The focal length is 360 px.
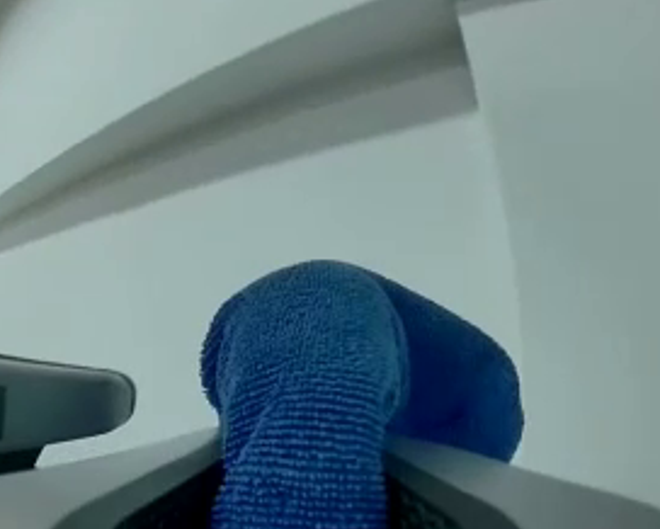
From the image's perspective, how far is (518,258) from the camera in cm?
46.8

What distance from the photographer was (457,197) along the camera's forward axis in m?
0.619

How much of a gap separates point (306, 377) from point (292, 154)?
28.95 inches

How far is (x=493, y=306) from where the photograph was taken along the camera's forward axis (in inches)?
23.07

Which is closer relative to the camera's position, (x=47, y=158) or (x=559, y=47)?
(x=559, y=47)

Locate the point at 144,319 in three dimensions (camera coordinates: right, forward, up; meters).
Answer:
(-0.506, 0.930, -0.152)

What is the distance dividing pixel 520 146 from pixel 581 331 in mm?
261

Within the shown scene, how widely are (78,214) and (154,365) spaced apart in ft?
2.080

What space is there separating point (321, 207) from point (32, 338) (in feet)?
4.512

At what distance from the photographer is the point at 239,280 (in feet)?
2.625

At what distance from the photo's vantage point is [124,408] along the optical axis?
0.433ft

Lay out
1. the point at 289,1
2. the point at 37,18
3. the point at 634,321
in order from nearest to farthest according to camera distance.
1. the point at 634,321
2. the point at 289,1
3. the point at 37,18

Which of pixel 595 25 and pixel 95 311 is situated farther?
pixel 95 311

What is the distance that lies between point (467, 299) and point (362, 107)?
41.9 cm

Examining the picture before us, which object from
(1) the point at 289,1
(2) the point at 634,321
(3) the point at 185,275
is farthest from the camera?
(3) the point at 185,275

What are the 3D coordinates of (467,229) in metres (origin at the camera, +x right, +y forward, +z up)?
(0.235, 0.611, 0.059)

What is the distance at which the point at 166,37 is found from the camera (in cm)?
73.0

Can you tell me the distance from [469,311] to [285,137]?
51.8cm

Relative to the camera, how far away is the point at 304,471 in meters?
0.066

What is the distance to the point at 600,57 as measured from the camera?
423mm

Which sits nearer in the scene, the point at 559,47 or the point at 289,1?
the point at 559,47

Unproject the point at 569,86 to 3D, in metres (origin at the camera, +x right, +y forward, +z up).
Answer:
(0.342, 0.443, 0.249)

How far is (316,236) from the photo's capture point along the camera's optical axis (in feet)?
2.385
